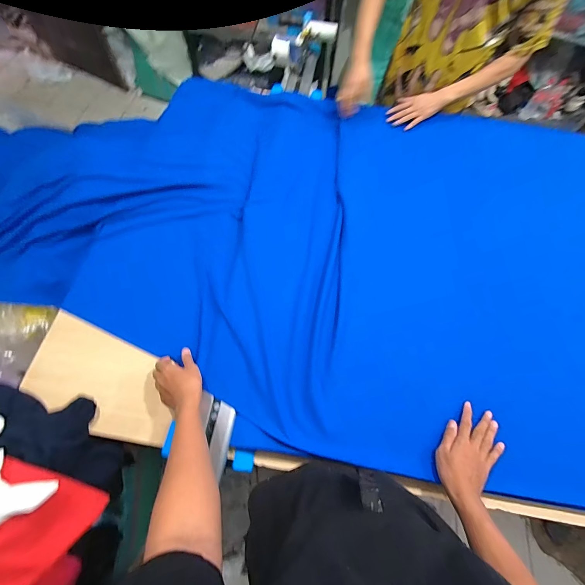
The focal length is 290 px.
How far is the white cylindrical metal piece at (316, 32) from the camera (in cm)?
100.7
